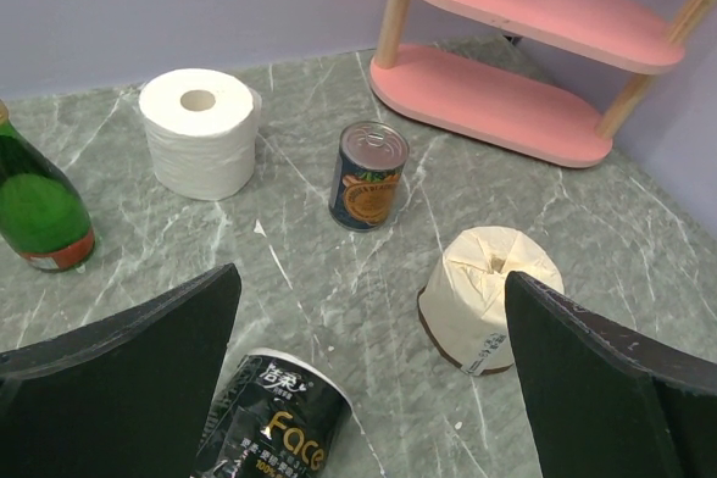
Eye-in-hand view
Operator: If I tell the robot to shift its gripper leftward in the camera frame, will that help it reach the green bottle at (44, 217)?
Robot: yes
Operator: To slide the green bottle at (44, 217) toward the centre of the photo, which side of it should I push, right or left?
Robot: left
